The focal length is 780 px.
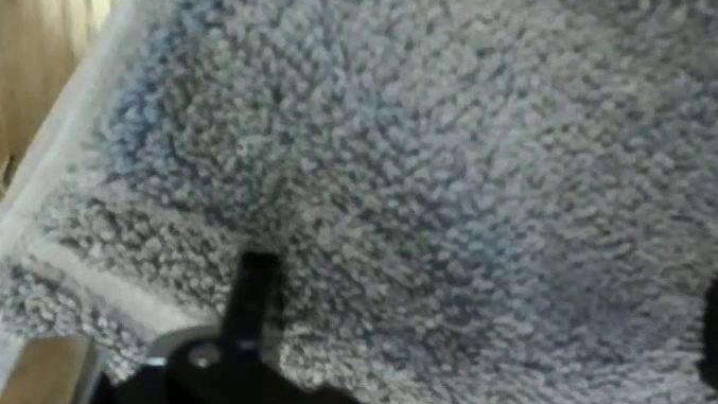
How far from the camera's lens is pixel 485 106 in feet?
0.45

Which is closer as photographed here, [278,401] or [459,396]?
[278,401]

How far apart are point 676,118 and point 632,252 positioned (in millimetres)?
28

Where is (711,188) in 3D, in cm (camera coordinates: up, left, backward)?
(0.3, -6.4, -14.0)

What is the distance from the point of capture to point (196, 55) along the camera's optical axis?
13.9 centimetres

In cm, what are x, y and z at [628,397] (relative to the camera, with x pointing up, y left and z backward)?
(-4.1, -5.6, -16.2)

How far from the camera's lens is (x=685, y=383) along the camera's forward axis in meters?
0.16

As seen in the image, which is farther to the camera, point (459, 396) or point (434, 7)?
point (459, 396)

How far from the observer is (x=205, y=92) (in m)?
0.14

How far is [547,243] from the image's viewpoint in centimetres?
14.9

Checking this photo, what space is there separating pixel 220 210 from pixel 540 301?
6.6 centimetres

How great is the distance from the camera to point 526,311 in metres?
0.16

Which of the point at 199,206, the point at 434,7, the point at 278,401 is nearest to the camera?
the point at 278,401

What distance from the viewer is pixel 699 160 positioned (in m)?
0.14

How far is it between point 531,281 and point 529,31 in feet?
0.16

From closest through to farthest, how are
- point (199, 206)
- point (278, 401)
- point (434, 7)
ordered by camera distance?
1. point (278, 401)
2. point (434, 7)
3. point (199, 206)

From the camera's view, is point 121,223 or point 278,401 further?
point 121,223

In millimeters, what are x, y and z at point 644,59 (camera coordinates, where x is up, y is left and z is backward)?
(24, -49, -132)

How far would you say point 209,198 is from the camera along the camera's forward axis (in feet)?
0.50

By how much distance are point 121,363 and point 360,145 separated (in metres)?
0.07

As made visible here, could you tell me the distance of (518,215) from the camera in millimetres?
147

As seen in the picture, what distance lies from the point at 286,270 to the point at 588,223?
60 millimetres

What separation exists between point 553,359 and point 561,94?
5.7 centimetres
